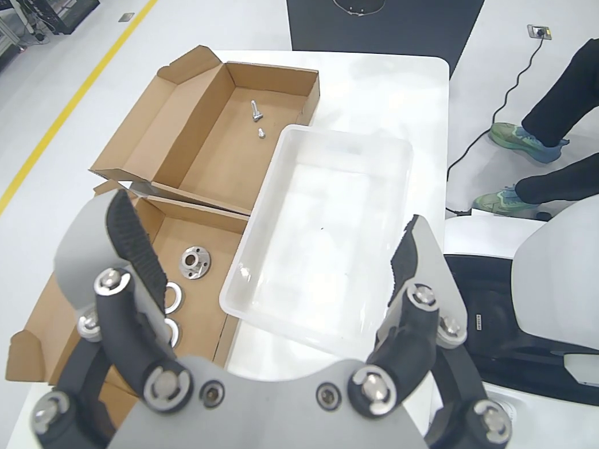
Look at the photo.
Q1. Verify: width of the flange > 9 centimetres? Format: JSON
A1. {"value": false}

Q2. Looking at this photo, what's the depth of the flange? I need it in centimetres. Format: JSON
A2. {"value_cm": 46.8}

